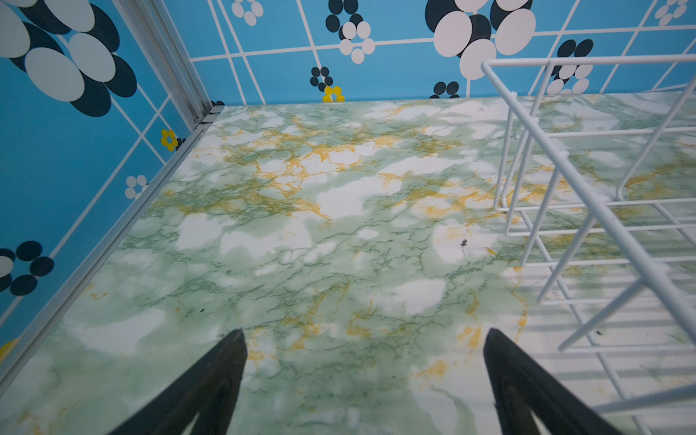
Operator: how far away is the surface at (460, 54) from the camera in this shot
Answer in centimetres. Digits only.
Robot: 38.3
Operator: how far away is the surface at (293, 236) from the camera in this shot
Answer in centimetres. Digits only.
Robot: 22.6
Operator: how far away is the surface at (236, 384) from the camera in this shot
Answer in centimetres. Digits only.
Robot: 9.3
